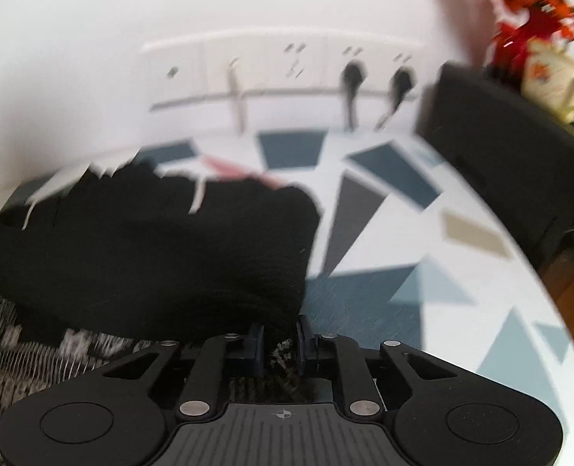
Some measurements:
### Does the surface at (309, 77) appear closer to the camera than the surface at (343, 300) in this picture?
no

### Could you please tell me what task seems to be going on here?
Handling or folding dark fabric

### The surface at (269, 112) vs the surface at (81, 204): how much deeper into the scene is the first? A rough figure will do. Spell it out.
one hundred thirty-two millimetres

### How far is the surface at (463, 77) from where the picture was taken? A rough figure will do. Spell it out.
three hundred eleven millimetres

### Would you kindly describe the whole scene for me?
A black gripper is in front of a dark piece of fabric lying on a white surface with a geometric pattern in blue, grey and other colours. Behind it is a pale wall with a row of outlets and some plugs. On the right there is a dark object, with some blurry red and orange items near the top corner.

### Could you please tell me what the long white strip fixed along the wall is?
It appears to be a row of electrical outlets, with some plugs in it.

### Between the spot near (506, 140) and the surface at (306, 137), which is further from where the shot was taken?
the surface at (306, 137)

